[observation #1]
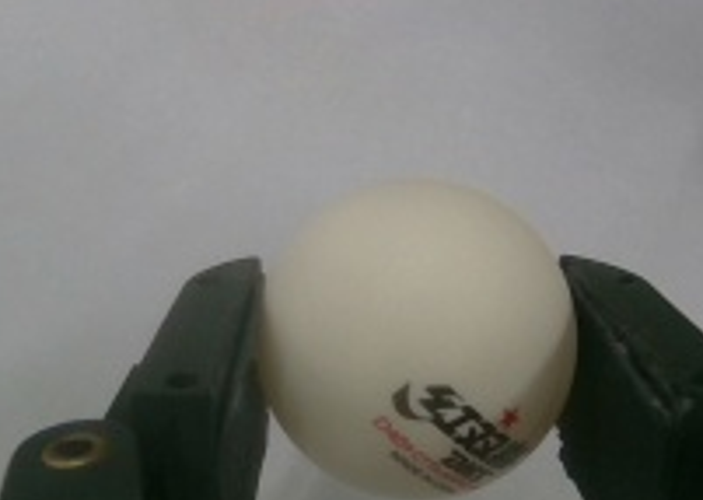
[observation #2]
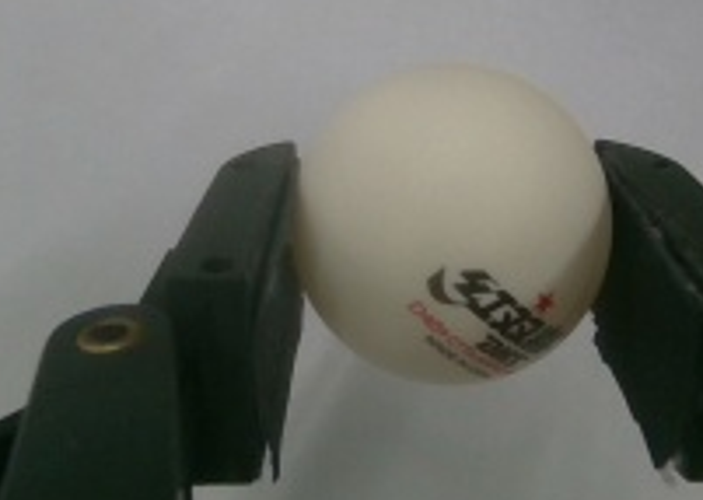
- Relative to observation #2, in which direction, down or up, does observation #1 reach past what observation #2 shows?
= up
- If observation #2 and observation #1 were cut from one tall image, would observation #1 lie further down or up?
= up
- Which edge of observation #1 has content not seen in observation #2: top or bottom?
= top
